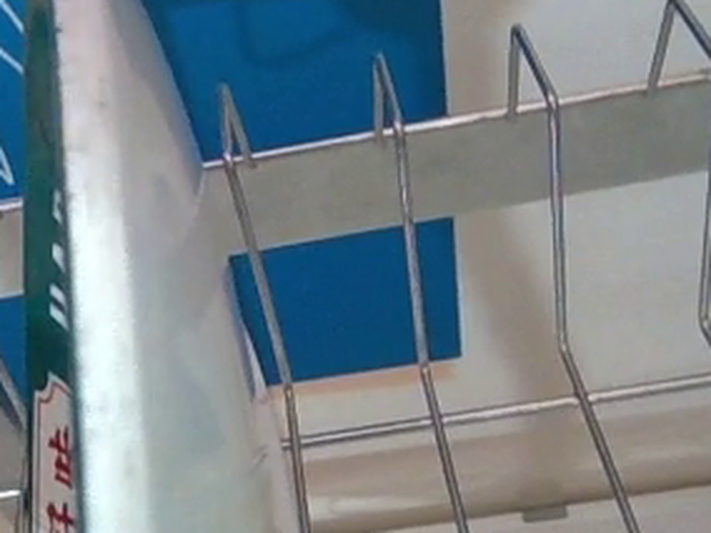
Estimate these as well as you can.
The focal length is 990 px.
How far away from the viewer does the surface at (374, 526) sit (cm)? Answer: 55.3 centimetres
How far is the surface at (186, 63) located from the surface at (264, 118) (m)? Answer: 0.035 metres
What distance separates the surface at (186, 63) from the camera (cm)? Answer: 32.5 centimetres
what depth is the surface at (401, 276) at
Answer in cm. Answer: 41.7 centimetres
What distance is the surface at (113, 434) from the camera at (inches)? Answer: 2.1 inches
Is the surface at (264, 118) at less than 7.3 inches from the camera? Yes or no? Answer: no
